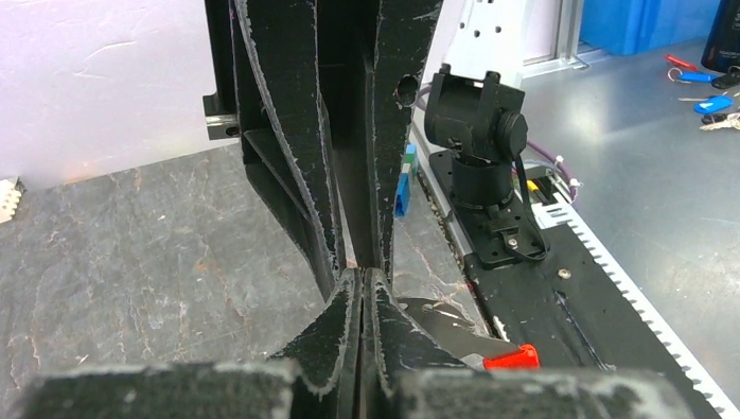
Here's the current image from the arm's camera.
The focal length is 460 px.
Can you tell how far the point at (117, 279) is from the camera, in inches? Just the number. -> 20.0
Estimate depth: the point at (694, 193). Give it in inches. Just the number. -> 18.4
I want to know how far the point at (75, 299) is from the camera. Give it in inches. Just the number. -> 19.4
Which of the point at (616, 210) and the point at (674, 109) is at the greater distance from the camera? -> point at (674, 109)
the depth at the point at (256, 232), in inches? Just the number. -> 20.9
